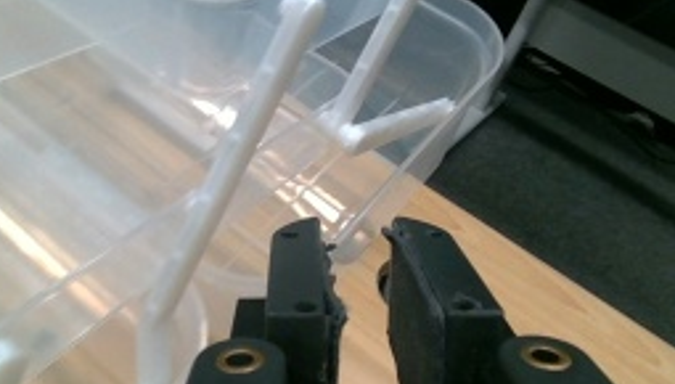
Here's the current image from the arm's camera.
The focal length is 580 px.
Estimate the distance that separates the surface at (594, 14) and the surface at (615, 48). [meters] about 0.10 meters
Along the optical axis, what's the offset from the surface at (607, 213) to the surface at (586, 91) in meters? about 0.33 meters
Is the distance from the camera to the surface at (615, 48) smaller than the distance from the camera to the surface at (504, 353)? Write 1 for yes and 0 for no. 0
